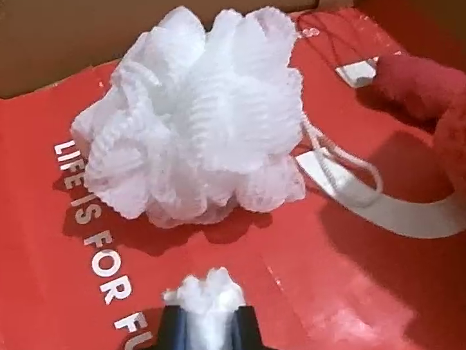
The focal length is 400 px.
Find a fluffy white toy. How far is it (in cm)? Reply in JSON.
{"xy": [195, 127], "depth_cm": 13.3}
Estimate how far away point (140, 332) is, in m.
0.152
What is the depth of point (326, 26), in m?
0.260
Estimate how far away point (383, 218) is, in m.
0.177
